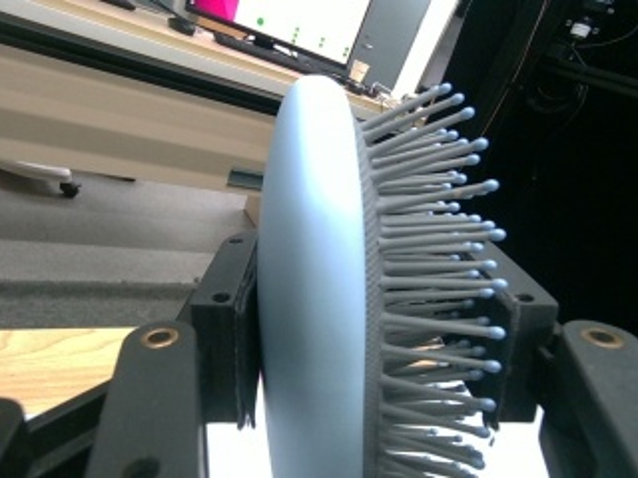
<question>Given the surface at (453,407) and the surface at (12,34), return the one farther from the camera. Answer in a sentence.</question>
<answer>From the camera's viewpoint, the farther of the surface at (453,407) and the surface at (12,34) is the surface at (12,34).</answer>
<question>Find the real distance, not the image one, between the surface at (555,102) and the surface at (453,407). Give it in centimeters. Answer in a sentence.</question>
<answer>The vector from the surface at (555,102) to the surface at (453,407) has a length of 138.2 cm.</answer>
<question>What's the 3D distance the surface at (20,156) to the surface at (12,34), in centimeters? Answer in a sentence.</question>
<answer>In the real scene, the surface at (20,156) and the surface at (12,34) are separated by 49.7 cm, point to point.</answer>
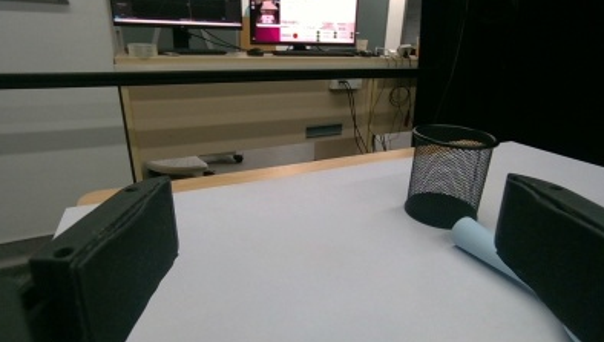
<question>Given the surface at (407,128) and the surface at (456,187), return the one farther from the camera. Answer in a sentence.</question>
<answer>From the camera's viewpoint, the farther of the surface at (407,128) and the surface at (456,187) is the surface at (407,128).</answer>
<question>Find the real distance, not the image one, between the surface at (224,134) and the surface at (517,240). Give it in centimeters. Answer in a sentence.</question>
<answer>The vector from the surface at (224,134) to the surface at (517,240) has a length of 150.3 cm.</answer>
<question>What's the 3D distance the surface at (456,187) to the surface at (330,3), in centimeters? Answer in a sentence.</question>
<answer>In the real scene, the surface at (456,187) and the surface at (330,3) are separated by 172.2 cm, point to point.</answer>
